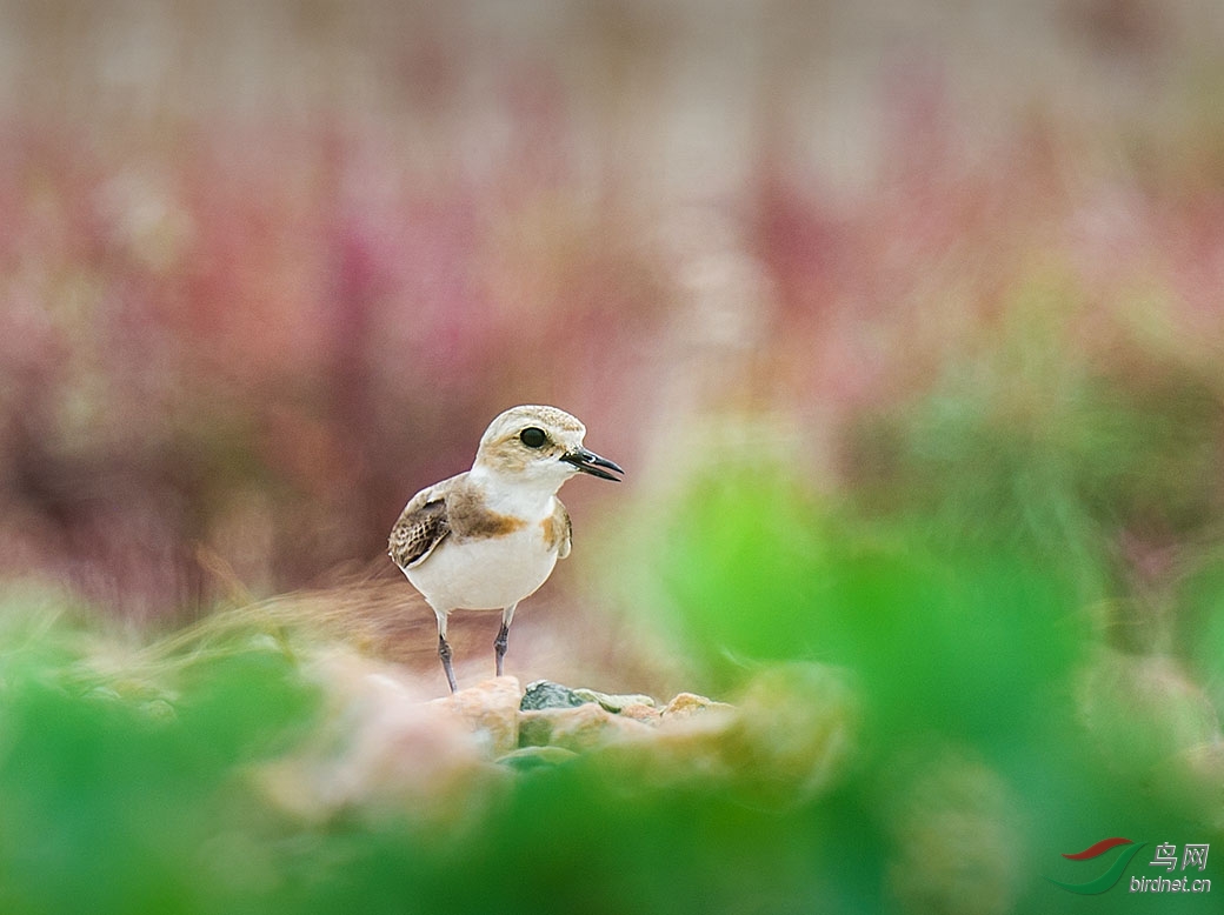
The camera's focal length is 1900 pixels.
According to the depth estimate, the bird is 0.62 m from the camera.
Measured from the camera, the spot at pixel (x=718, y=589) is 0.35 m away.
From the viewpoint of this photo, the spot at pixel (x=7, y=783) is 0.33 m away.
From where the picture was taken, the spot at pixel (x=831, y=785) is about 0.34 m away.
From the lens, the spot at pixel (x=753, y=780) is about 0.34 m away.
